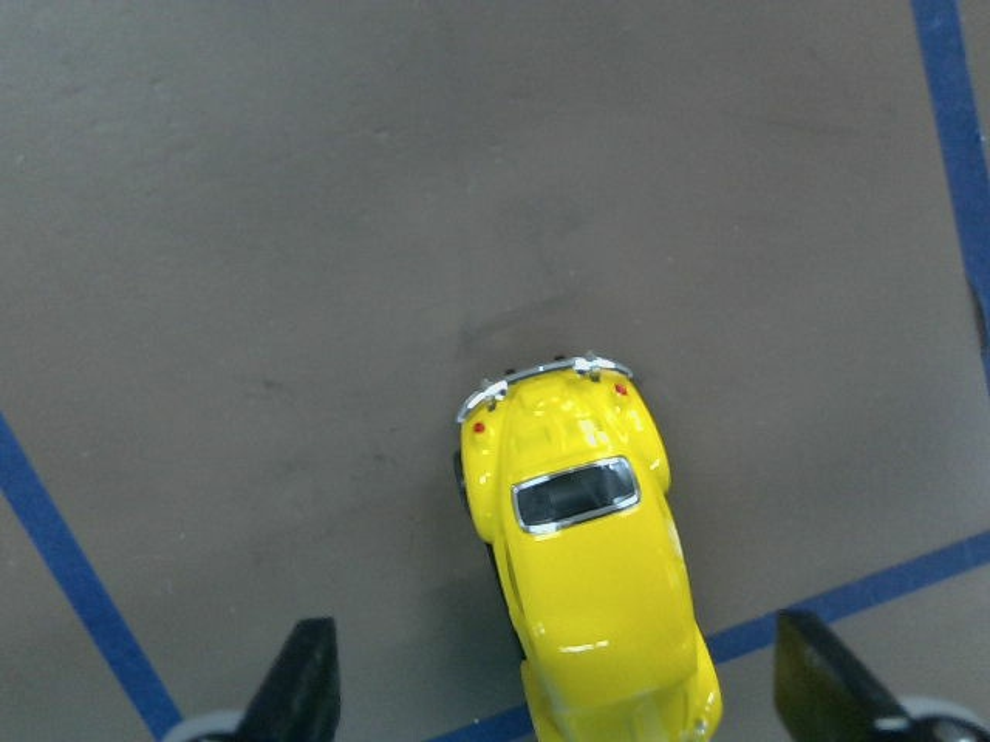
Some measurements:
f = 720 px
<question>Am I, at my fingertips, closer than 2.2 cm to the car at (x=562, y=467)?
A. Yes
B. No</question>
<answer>B</answer>
